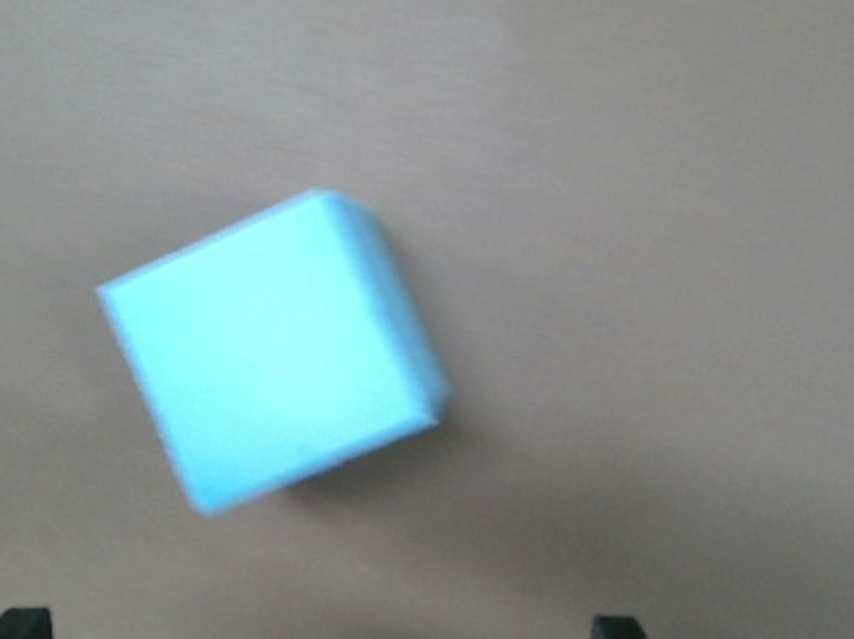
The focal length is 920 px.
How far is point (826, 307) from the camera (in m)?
0.261
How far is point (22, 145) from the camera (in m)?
0.285
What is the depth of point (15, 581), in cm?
28.8
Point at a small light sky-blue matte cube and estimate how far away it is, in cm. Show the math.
Position in the image: (272, 338)
Edges: (225, 233), (328, 466)
Span in pixels = sqrt((328 - 225)^2 + (466 - 233)^2) = 255 px
Real span ≈ 6.0 cm
Depth = focal length * real span / span in pixels = 920 * 6.0 / 255 = 21.6 cm
